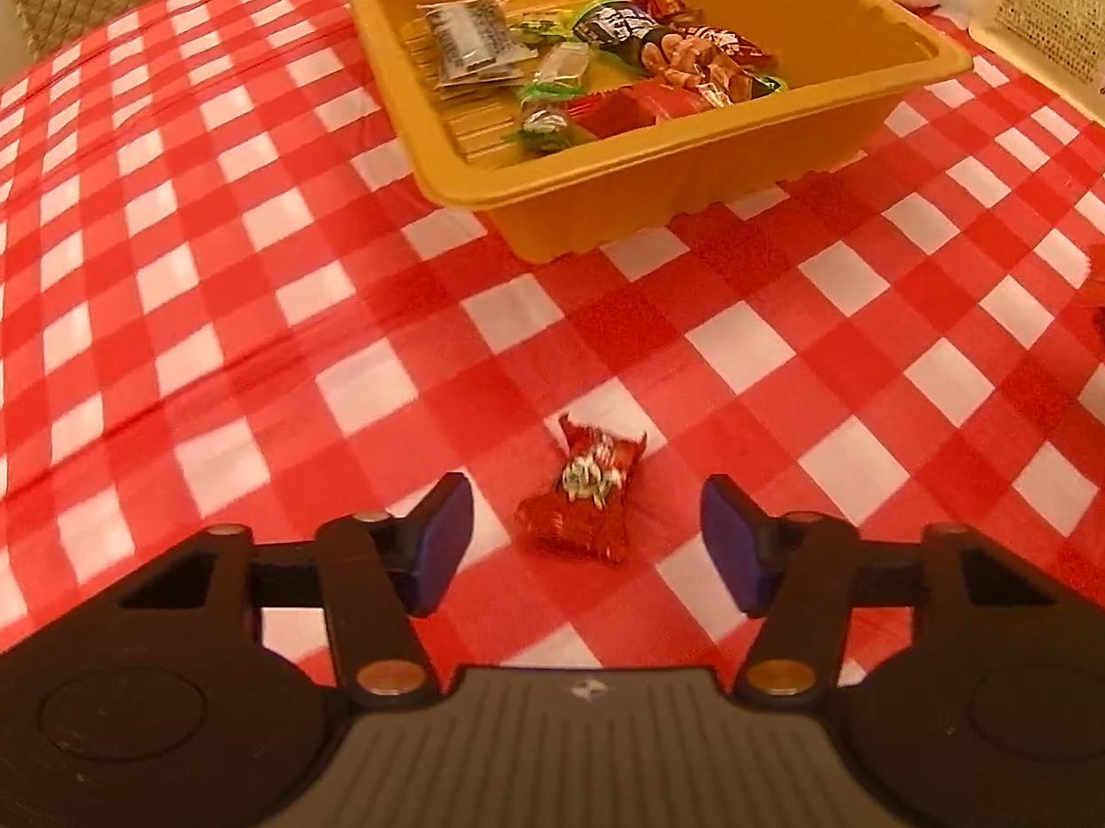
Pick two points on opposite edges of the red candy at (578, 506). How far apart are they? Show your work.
Real size ≈ 3.4 cm
Edge pixels: (567, 550), (600, 430)
Size in pixels = √((600 - 567)² + (550 - 430)²) = 124 px
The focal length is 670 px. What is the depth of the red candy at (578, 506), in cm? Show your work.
Distance = focal length · real size / size in pixels = 670 · 3.4 / 124 = 18.4 cm
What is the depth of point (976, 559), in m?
0.081
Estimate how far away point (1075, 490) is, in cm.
18.1
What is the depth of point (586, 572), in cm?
17.4
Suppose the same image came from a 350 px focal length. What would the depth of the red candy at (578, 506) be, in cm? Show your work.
Distance = focal length · real size / size in pixels = 350 · 3.4 / 124 = 9.6 cm
